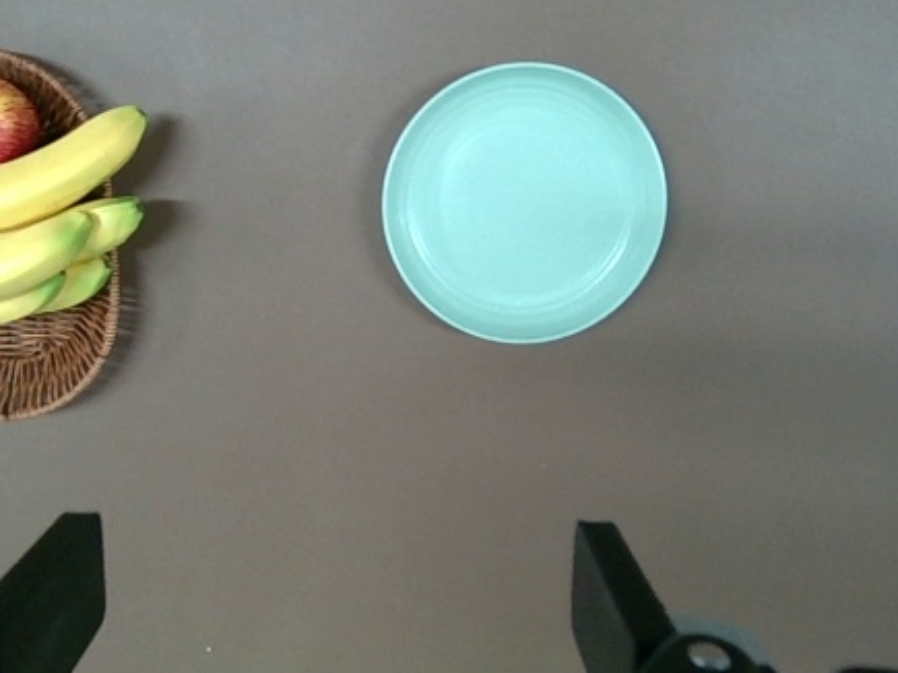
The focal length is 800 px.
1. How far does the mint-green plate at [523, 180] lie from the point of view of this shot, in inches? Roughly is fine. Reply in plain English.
In this image, the depth of the mint-green plate at [523, 180] is roughly 23 in.
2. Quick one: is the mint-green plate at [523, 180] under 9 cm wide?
no
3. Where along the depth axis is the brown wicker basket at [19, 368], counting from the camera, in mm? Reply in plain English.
Looking through the camera, the brown wicker basket at [19, 368] is about 623 mm away.
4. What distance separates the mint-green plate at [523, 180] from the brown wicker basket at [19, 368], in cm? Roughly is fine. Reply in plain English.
Between the mint-green plate at [523, 180] and the brown wicker basket at [19, 368], the distance is 41 cm.
